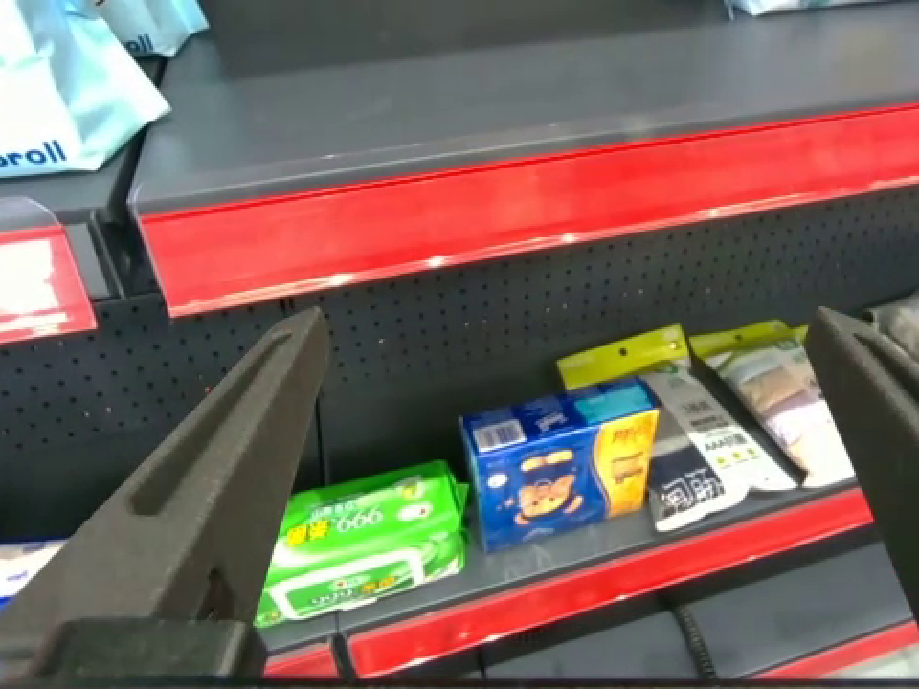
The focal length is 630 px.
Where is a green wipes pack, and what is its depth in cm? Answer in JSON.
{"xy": [368, 536], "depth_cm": 48.8}
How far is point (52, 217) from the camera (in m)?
0.234
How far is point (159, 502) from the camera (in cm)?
8.6
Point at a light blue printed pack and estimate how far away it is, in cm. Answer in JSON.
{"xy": [37, 96], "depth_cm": 23.7}
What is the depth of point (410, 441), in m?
0.728
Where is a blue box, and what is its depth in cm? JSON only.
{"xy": [556, 448], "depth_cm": 50.7}
